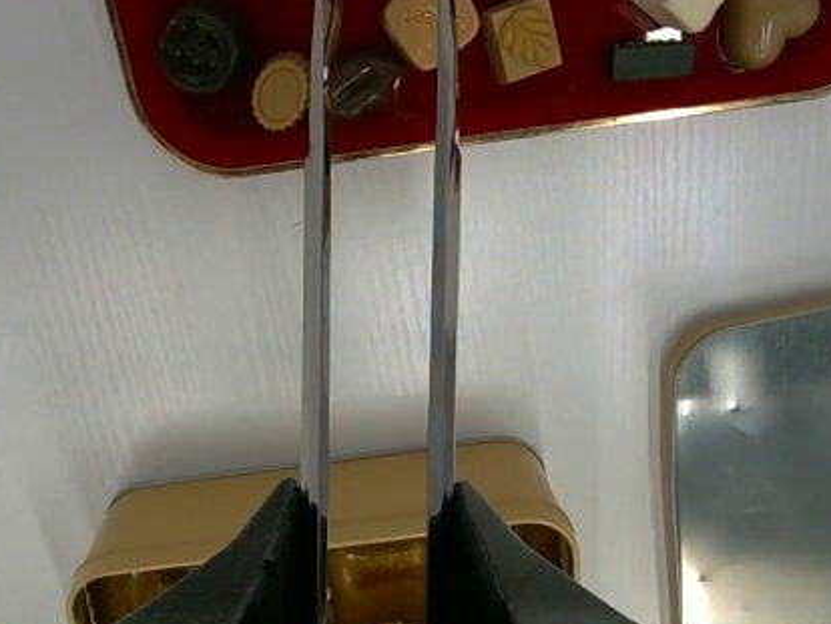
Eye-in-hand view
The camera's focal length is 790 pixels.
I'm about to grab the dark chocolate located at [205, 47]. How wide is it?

0.027 m

